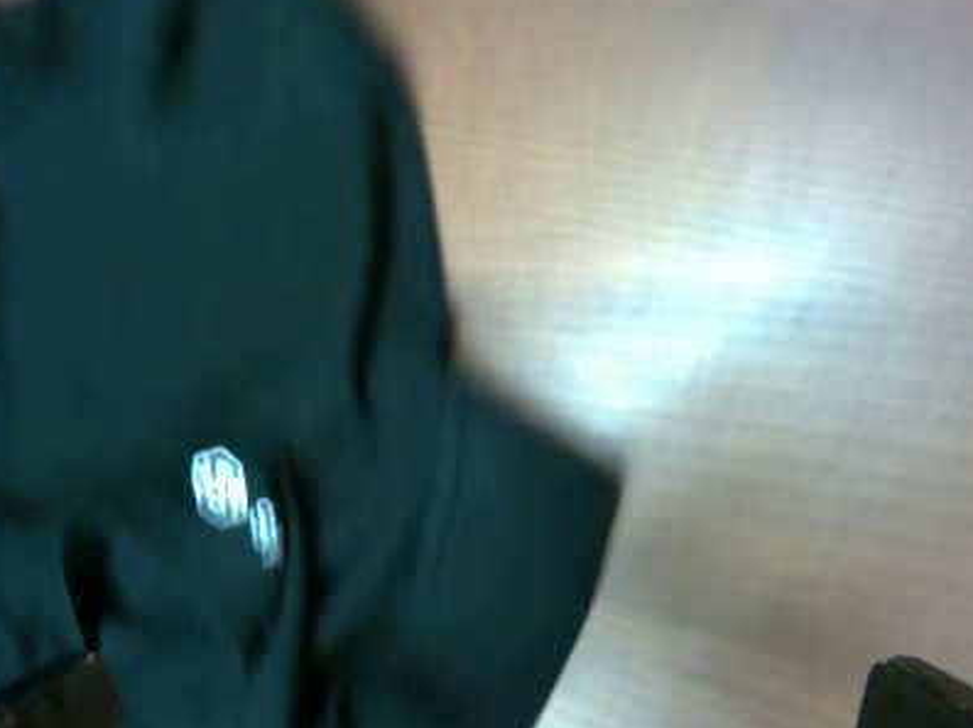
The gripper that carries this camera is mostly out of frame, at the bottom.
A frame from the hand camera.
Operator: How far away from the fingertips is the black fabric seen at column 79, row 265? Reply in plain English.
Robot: I estimate 12.0 in.
